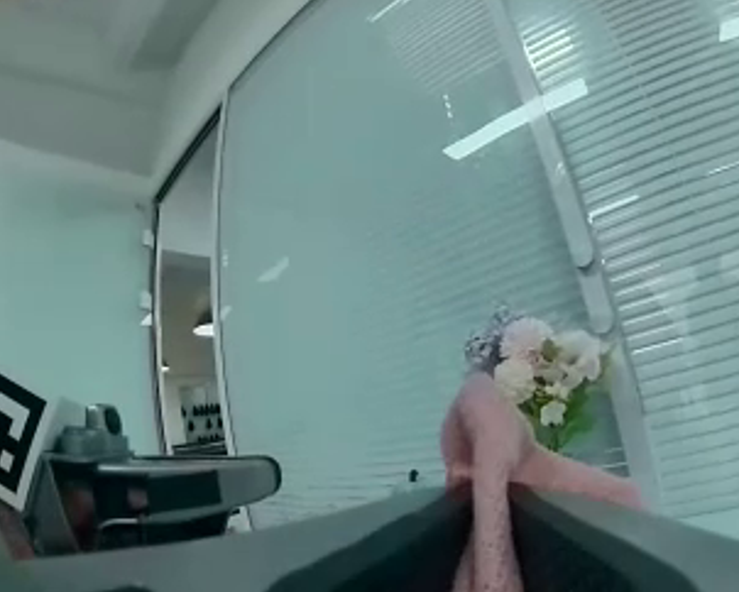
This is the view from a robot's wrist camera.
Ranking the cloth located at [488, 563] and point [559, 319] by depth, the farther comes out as point [559, 319].
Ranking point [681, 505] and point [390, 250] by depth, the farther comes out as point [390, 250].
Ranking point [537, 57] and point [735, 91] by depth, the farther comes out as point [537, 57].
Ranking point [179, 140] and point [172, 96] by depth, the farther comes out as point [172, 96].
